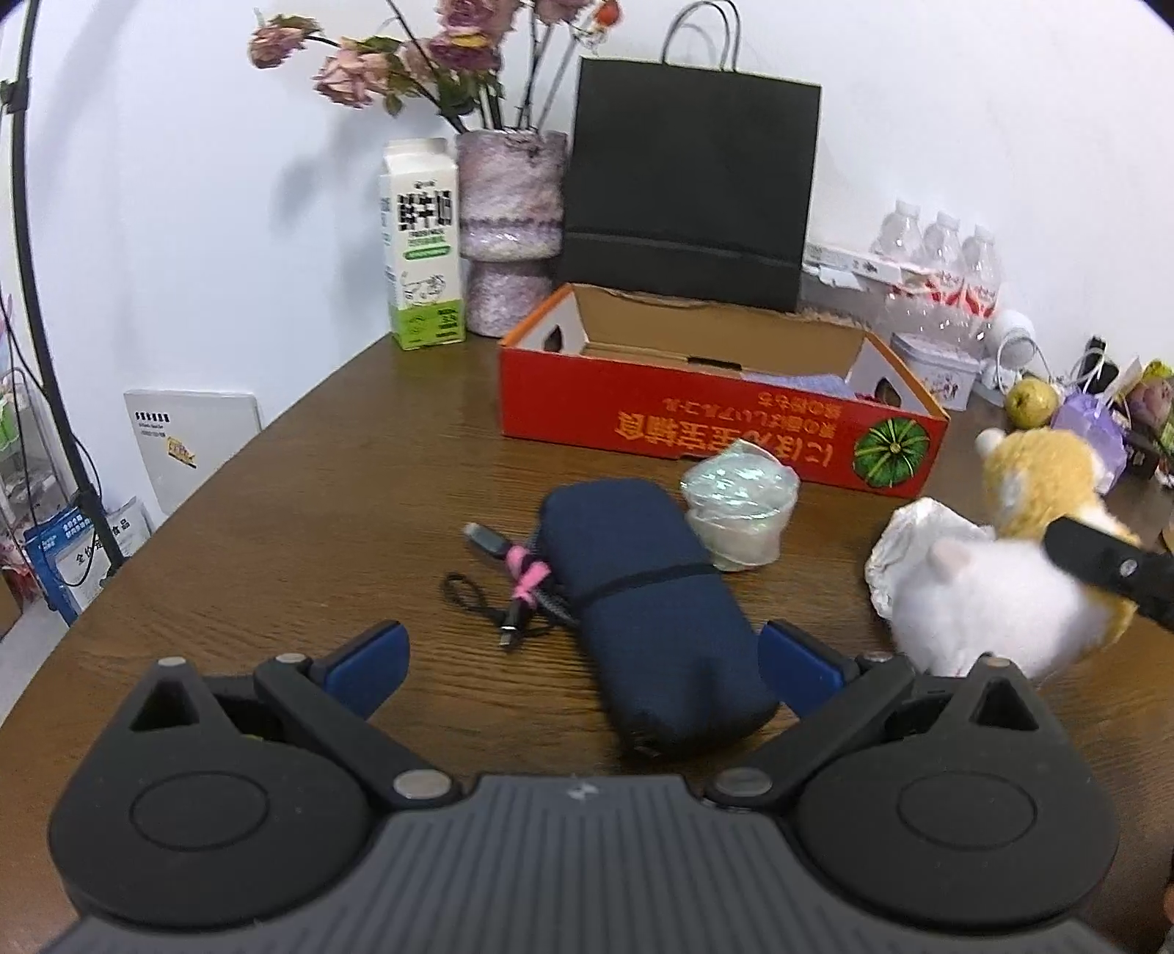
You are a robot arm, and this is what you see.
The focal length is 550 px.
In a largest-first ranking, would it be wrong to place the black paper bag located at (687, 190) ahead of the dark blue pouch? No.
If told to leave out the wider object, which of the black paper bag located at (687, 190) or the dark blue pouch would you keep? The dark blue pouch.
